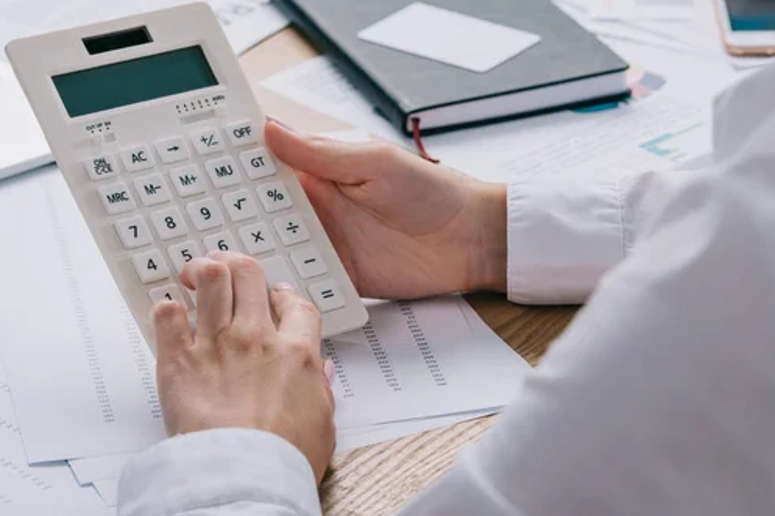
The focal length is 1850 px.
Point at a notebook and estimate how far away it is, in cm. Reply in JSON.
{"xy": [431, 77], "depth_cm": 107.0}
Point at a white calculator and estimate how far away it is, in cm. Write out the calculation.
Pixel: (175, 159)
Edge pixels: (56, 35), (337, 331)
Size in the image = √((337 - 56)² + (331 - 35)²) = 408 px
True size ≈ 19.9 cm
Distance = focal length × true size / size in the image = 1850 × 19.9 / 408 = 90.2 cm
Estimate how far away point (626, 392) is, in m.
0.658
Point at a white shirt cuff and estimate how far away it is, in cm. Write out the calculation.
Pixel: (217, 477)
Edge pixels: (120, 480), (312, 473)
Size in the image = √((312 - 120)² + (480 - 473)²) = 192 px
True size ≈ 8.0 cm
Distance = focal length × true size / size in the image = 1850 × 8.0 / 192 = 77.1 cm
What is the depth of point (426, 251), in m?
0.932
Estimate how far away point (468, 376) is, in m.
0.870
